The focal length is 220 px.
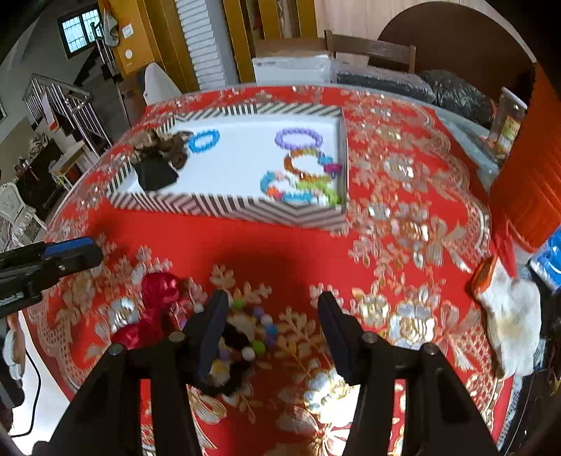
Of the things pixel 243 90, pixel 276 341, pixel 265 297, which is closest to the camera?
pixel 276 341

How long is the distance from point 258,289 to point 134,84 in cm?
143.9

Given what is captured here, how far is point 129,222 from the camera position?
251mm

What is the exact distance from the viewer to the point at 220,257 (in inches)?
7.96

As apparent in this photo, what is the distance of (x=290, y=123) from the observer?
1.065 feet

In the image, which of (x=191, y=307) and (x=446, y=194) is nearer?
(x=191, y=307)

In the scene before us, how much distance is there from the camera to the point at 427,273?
16.3 cm

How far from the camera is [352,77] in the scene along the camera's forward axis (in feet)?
1.52

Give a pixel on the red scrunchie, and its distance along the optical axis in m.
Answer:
[160,288], 0.168 m

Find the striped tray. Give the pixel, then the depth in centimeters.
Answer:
(224, 205), 20.4 centimeters

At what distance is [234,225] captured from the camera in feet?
0.73

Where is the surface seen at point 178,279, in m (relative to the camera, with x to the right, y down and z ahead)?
(-0.090, 0.038, 0.194)

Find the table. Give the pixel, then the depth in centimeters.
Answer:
(403, 210), 20.6 centimeters

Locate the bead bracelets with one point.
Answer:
[302,182]

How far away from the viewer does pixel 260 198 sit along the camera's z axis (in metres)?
0.18

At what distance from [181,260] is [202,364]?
154mm

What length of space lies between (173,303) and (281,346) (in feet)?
0.35

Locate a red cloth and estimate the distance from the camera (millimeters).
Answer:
[288,246], 200 millimeters

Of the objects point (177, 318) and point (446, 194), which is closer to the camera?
point (177, 318)

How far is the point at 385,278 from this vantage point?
169 mm

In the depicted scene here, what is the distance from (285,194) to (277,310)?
0.397ft

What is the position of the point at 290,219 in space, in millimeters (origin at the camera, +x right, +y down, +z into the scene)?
(19, -20, 199)
